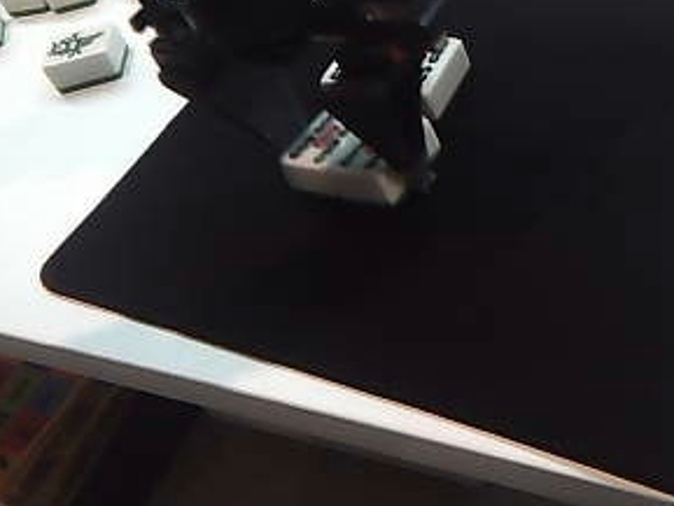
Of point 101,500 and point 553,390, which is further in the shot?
point 101,500

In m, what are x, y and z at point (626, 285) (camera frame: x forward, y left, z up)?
(0.428, -0.119, -0.014)

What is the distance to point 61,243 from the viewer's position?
588 millimetres

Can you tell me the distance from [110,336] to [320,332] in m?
0.114

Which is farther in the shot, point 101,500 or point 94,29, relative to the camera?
point 101,500

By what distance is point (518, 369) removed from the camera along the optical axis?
0.423m

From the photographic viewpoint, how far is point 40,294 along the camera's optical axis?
1.858 feet

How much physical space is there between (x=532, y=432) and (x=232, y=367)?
5.88 inches

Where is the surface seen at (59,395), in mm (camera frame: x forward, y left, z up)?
(1315, 326, -168)

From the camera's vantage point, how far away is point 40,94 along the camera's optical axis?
2.297ft

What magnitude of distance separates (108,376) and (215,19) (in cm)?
19.2

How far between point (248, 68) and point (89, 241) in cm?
15.8

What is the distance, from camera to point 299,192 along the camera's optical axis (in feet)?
1.781

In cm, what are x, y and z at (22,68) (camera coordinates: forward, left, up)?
(73.0, 20.8, 12.3)

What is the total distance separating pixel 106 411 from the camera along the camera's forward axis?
4.422 feet

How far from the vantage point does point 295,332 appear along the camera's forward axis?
18.97 inches

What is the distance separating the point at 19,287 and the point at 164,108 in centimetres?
13.7

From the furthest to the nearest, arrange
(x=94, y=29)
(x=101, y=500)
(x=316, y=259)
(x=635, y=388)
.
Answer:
(x=101, y=500) > (x=94, y=29) > (x=316, y=259) > (x=635, y=388)

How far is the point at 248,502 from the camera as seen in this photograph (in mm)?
1370

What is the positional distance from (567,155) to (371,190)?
94 mm

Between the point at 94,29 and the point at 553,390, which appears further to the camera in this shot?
the point at 94,29

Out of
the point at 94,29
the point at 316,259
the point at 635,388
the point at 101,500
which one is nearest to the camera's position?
the point at 635,388

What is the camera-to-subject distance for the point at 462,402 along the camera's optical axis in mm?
423
